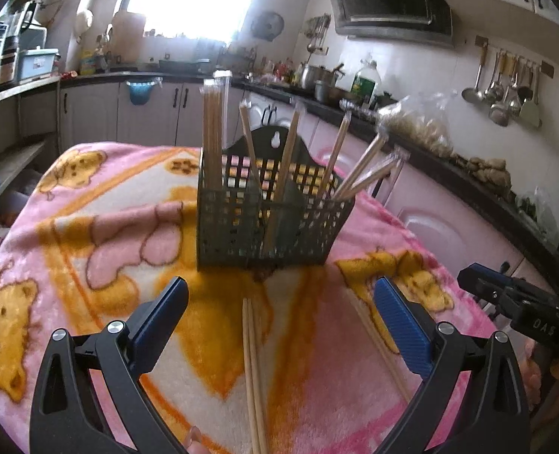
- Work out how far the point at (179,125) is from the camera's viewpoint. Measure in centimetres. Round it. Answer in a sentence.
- Its depth is about 128 cm.
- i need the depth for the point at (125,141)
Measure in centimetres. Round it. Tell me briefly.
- Approximately 115 cm.
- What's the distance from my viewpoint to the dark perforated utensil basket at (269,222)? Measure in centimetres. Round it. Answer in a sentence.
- I'd say 25 cm.
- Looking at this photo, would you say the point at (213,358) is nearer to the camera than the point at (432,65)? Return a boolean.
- true
